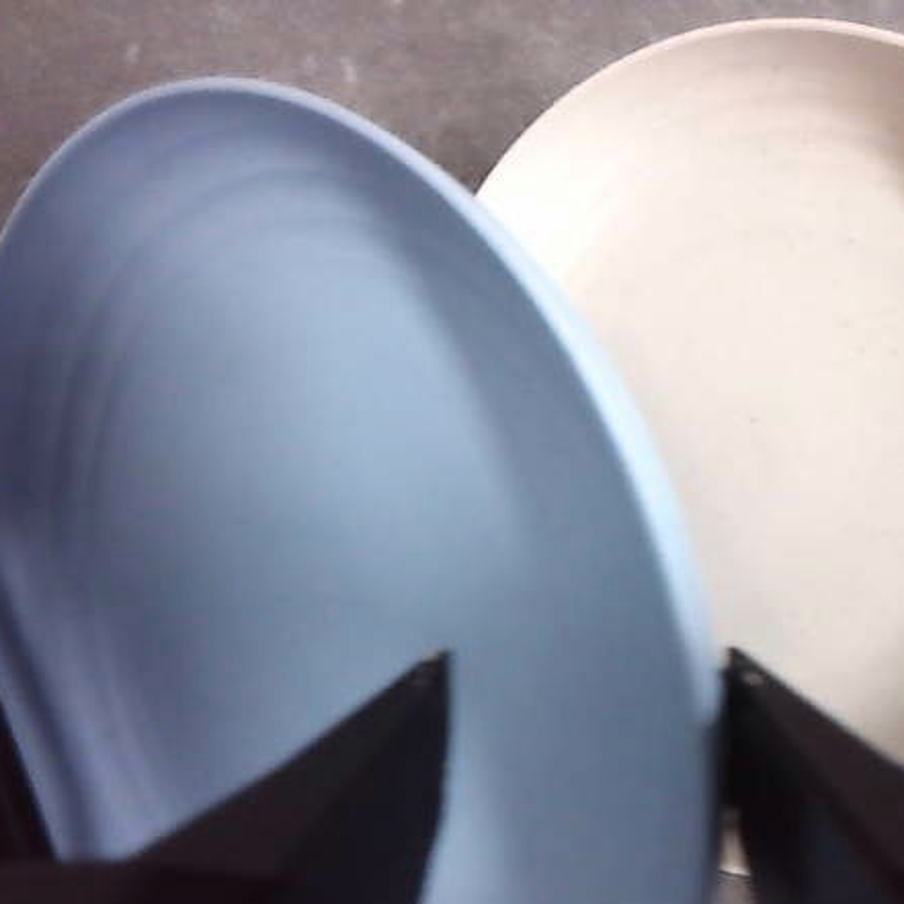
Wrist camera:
Q1. Determine the left-right offset of the plate at pixel (894, 326) from the fingertips.
A) right 73 millimeters
B) left 73 millimeters
A1. A

Q2. the depth at the plate at pixel (894, 326)?
A) 638 millimeters
B) 314 millimeters
C) 221 millimeters
D) 448 millimeters
A2. C

Q3. In its own camera frame, must the tool tip rise or drop to point straight at the plate at pixel (894, 326)?
A) down
B) up
A3. B

